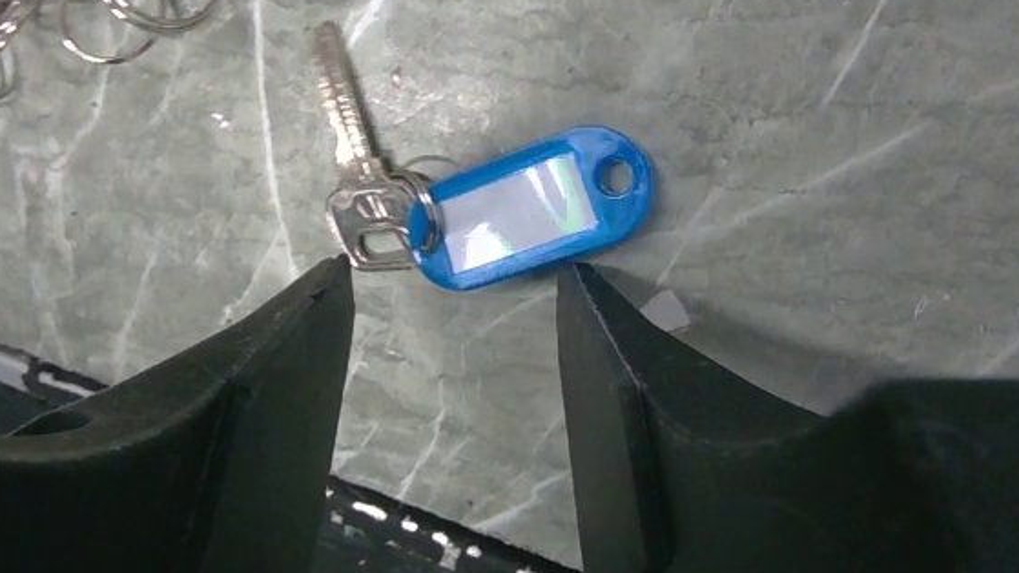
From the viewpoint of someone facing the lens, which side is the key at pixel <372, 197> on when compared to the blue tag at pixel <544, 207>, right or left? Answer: right
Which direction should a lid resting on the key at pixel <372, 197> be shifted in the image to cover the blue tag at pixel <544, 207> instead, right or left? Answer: right
